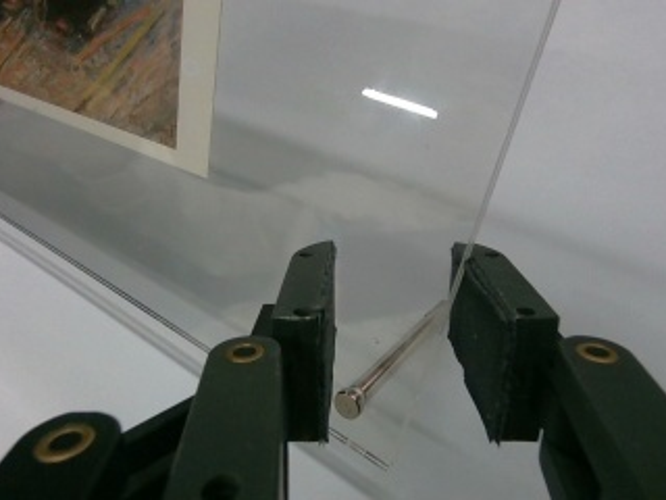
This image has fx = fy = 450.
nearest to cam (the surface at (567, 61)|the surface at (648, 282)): surface at (648, 282)
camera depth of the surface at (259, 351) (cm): 7.2
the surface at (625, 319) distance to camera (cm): 15.3
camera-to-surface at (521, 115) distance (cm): 22.0
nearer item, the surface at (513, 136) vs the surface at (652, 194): surface at (652, 194)
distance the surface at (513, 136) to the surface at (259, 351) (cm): 18.4
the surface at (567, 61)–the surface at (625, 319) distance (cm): 15.6
